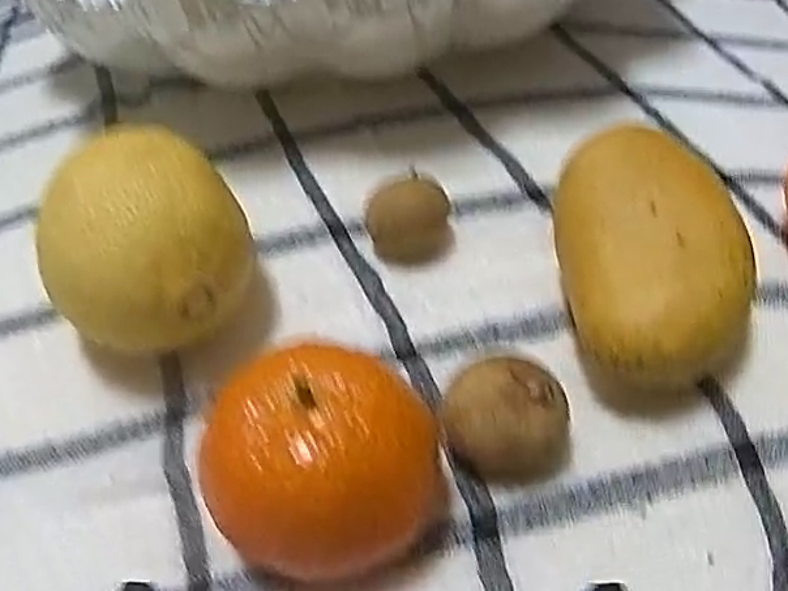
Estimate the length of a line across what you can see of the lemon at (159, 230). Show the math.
True size ≈ 5.1 cm
Opposite edges: (60, 315), (222, 177)
Size in the image = sqrt((222 - 60)^2 + (315 - 177)^2) = 213 px
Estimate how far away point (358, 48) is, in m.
0.231
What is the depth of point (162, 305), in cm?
17.5
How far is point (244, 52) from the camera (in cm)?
23.0
